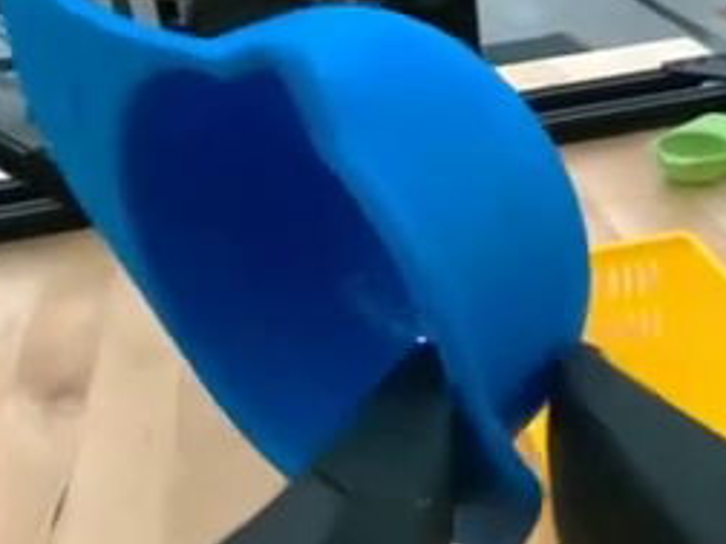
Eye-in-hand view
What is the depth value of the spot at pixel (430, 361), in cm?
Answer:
9.8 centimeters.
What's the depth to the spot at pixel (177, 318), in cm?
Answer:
That's 14.0 centimeters.
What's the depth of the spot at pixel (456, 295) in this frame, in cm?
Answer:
Estimated at 9.1 centimeters.
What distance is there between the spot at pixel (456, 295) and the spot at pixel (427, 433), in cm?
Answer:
~1.6 centimeters
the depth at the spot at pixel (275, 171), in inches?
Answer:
Looks like 5.3 inches.
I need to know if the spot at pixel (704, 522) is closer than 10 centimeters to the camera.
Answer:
Yep.
